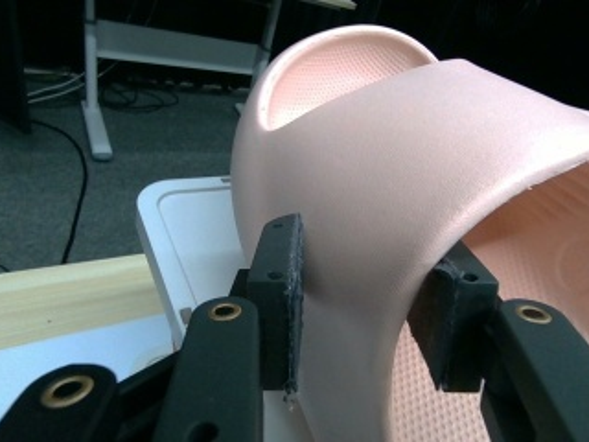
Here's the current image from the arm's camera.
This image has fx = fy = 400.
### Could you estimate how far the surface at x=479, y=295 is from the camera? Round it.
The distance from the camera to the surface at x=479, y=295 is 7 centimeters.

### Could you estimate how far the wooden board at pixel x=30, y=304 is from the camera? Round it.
The distance from the camera to the wooden board at pixel x=30, y=304 is 35 centimeters.

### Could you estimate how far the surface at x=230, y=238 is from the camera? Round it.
The distance from the camera to the surface at x=230, y=238 is 20 centimeters.

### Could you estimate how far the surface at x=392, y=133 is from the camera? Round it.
The distance from the camera to the surface at x=392, y=133 is 10 centimeters.

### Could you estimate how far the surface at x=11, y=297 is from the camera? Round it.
The distance from the camera to the surface at x=11, y=297 is 35 centimeters.

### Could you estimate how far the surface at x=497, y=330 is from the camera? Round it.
The distance from the camera to the surface at x=497, y=330 is 7 centimeters.

